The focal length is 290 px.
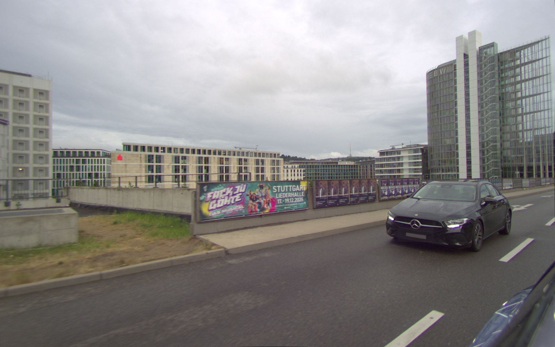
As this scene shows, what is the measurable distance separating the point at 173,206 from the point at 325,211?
5.21 m

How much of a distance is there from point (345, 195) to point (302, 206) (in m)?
2.13

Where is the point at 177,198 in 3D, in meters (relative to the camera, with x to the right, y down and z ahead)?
(-3.30, 0.93, 9.83)

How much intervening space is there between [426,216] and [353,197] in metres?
4.59

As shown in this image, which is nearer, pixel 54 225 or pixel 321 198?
pixel 54 225

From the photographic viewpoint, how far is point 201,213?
21.7 ft

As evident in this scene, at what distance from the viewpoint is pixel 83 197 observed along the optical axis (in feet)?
48.0

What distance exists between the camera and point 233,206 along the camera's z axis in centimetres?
721

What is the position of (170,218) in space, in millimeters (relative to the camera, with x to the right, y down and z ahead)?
(-3233, 1458, 8986)

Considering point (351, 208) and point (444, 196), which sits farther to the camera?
point (351, 208)

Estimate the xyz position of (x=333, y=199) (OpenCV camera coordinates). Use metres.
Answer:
(2.00, 0.95, 9.67)

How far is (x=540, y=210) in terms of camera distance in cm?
1217

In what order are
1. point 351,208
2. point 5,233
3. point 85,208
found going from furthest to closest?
point 85,208
point 351,208
point 5,233

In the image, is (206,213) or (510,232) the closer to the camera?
(206,213)

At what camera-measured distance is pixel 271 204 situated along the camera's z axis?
798 centimetres

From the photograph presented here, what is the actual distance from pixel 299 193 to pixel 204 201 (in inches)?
122

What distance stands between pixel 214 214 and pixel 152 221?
10.7 ft

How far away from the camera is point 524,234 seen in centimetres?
734

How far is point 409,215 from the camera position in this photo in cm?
614

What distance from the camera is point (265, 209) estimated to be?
7784 millimetres

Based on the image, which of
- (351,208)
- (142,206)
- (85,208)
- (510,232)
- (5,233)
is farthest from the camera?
(85,208)

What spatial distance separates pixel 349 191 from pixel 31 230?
29.2 feet

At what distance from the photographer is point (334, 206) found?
386 inches
